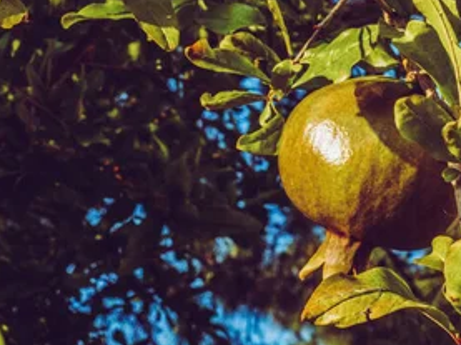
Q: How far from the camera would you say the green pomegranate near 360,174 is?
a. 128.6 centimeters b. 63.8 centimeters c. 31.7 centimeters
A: b
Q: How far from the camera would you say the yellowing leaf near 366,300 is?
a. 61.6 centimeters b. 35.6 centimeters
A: a
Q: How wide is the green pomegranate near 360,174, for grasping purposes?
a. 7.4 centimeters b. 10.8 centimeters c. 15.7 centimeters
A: a
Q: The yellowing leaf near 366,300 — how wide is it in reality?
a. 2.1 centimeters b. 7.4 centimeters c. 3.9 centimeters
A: a
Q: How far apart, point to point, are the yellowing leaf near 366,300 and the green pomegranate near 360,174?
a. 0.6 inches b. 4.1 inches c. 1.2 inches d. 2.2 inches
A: d
